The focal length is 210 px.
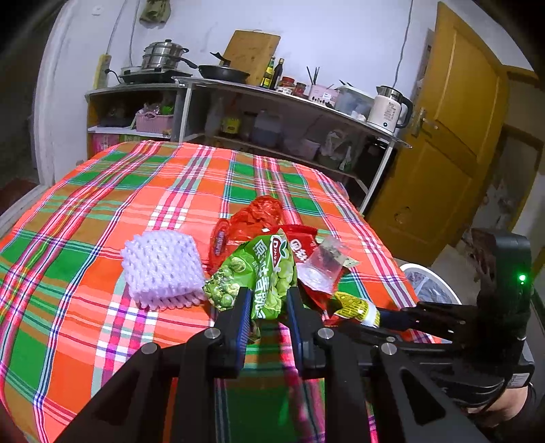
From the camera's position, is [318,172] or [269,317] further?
[318,172]

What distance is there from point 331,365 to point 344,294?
0.395ft

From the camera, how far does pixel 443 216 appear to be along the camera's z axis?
43.24 inches

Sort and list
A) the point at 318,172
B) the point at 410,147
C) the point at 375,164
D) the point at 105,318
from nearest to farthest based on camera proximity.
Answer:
the point at 105,318 → the point at 318,172 → the point at 410,147 → the point at 375,164

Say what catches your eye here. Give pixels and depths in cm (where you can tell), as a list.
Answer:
- plaid tablecloth [102,211]: 20.2 cm
- green pea snack bag [269,269]: 12.6 cm
- purple foam fruit net [164,269]
- crumpled red bag [259,214]: 20.6 cm
- yellow door [443,136]

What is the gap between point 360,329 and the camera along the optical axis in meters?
0.14

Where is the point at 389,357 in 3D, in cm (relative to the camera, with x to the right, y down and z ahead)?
(4.4, 4.4, 5.9)

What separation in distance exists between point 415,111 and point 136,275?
4.369 ft

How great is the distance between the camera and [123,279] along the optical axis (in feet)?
0.48

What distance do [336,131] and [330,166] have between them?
0.25m

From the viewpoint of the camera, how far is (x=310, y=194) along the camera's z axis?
405 mm

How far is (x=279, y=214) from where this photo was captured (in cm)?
23.2

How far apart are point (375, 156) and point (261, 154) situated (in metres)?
0.74

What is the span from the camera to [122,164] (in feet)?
1.05

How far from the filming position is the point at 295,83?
1.03m

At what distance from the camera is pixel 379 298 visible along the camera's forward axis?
218mm

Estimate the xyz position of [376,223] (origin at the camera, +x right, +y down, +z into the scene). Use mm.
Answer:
(664, -96, 1188)

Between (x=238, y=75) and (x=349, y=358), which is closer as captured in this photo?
(x=349, y=358)
